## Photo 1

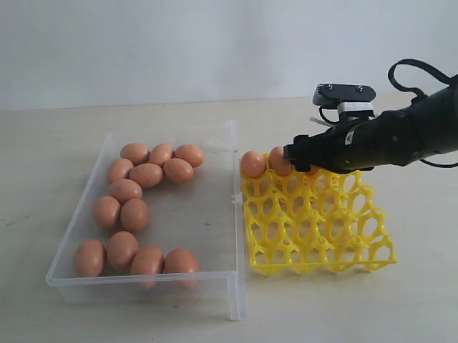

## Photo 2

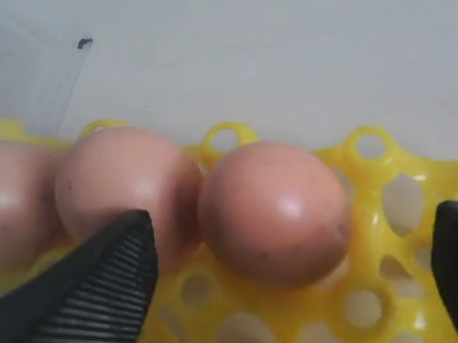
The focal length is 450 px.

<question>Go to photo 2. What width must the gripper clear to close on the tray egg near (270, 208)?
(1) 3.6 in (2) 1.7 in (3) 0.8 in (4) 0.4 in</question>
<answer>(2) 1.7 in</answer>
